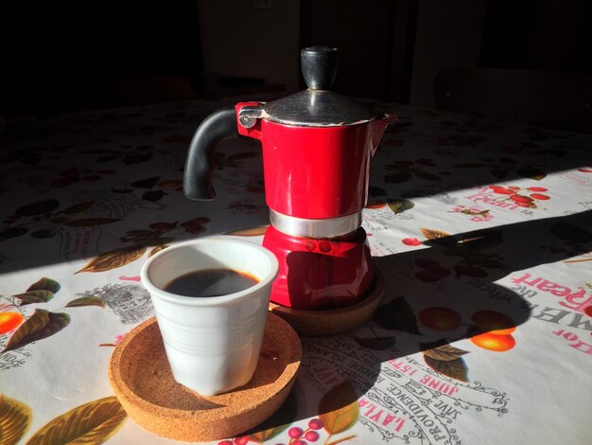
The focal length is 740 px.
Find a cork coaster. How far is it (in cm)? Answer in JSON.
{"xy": [334, 315], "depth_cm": 40.7}
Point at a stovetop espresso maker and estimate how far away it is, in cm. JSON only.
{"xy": [304, 183], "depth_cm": 40.0}
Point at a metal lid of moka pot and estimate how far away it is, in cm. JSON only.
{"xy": [312, 97], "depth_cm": 39.2}
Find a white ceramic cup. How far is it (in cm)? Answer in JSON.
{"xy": [211, 321], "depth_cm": 33.2}
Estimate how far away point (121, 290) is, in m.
0.458
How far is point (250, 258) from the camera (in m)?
0.366
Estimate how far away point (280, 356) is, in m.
0.380
